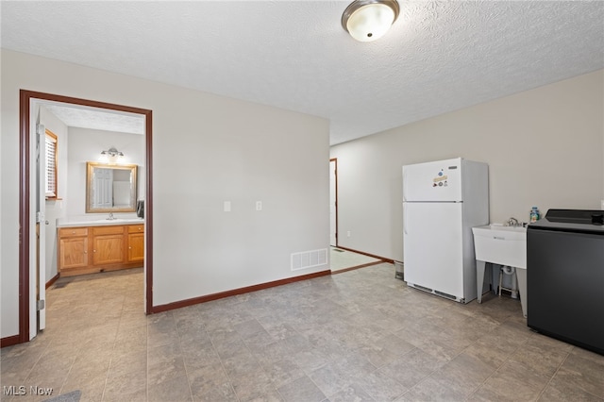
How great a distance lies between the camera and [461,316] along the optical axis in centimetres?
263

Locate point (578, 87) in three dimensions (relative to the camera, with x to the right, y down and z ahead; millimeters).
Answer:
(2898, -1190, 2619)

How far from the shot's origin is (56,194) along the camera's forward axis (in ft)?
12.4

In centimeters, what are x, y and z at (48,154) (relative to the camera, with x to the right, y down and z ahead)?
(-364, -67, 360)

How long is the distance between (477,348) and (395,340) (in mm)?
635

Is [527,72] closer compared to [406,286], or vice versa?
[527,72]

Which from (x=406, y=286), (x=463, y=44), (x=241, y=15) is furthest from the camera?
(x=406, y=286)

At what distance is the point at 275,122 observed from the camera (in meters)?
3.53

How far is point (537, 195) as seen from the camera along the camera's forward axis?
2.92m

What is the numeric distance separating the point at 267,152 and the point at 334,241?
3.42 meters

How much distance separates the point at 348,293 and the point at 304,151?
6.95ft

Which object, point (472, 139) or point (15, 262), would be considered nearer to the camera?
point (15, 262)

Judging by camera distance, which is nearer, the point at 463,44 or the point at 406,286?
the point at 463,44

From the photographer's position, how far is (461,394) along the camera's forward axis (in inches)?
62.6

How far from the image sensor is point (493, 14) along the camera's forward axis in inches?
68.4

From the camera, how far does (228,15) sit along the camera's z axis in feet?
5.72

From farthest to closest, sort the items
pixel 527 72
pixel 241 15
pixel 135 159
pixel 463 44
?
pixel 135 159 > pixel 527 72 > pixel 463 44 > pixel 241 15

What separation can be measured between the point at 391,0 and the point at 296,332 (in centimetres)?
269

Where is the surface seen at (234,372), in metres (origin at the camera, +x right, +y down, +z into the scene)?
(-0.49, 1.24, 1.81)

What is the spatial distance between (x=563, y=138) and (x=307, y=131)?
9.90 ft

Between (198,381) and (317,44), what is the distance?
2.69 metres

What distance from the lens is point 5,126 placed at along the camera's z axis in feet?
6.94

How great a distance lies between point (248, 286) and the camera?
3305 mm
